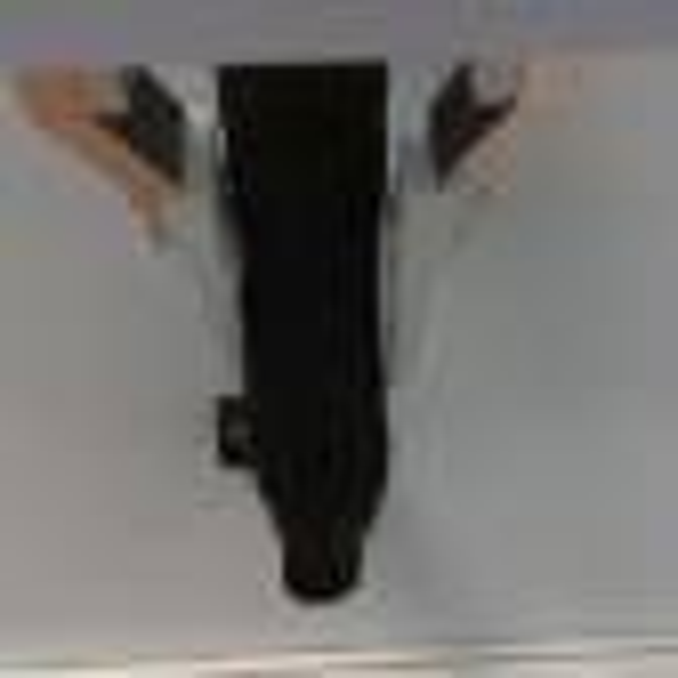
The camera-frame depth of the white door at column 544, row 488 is forty-four centimetres.
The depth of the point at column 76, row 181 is thirty-five centimetres.
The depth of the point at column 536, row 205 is thirty-eight centimetres.
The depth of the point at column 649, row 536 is forty-six centimetres.
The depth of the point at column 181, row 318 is thirty-eight centimetres.
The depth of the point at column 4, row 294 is thirty-six centimetres.
